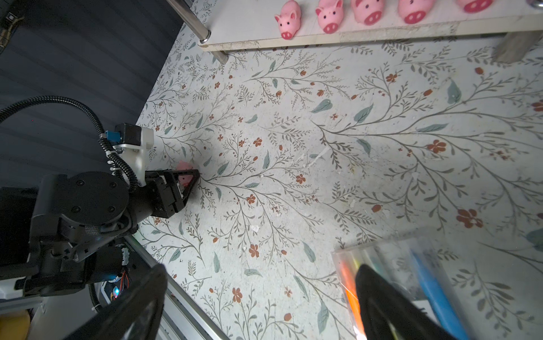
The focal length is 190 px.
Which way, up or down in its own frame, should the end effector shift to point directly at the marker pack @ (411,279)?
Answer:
down
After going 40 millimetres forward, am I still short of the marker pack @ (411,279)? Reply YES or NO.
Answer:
YES
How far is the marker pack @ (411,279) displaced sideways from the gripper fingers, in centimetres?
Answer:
14.8 centimetres right
